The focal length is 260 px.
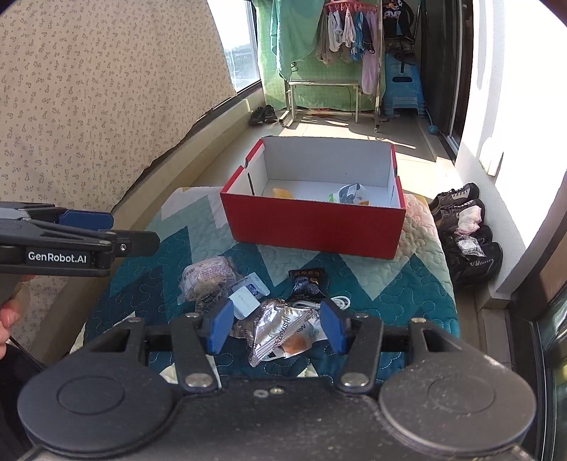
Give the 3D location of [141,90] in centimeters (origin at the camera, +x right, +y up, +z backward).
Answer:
(-53.0, 59.0, -79.9)

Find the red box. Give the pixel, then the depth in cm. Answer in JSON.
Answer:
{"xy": [312, 223], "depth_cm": 39.1}

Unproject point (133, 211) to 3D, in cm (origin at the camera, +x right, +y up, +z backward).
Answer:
(-63.1, 13.7, -102.3)

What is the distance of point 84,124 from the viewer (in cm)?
60.6

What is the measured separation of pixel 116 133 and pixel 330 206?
2.744 ft

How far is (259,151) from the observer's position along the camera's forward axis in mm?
523

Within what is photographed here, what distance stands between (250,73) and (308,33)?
95.3 centimetres

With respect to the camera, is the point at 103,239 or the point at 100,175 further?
the point at 100,175

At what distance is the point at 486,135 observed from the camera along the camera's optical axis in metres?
0.690

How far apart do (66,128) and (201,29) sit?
0.911m

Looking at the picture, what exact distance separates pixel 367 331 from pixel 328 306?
0.113 feet

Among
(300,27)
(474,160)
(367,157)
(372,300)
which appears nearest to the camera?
(372,300)

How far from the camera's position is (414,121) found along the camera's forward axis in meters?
1.783

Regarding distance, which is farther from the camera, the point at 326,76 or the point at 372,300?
the point at 326,76

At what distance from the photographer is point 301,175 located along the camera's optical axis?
22.54 inches

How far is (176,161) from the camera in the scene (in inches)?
49.68

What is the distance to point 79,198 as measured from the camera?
0.654 metres

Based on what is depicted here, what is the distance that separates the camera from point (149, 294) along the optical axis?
1.337 feet
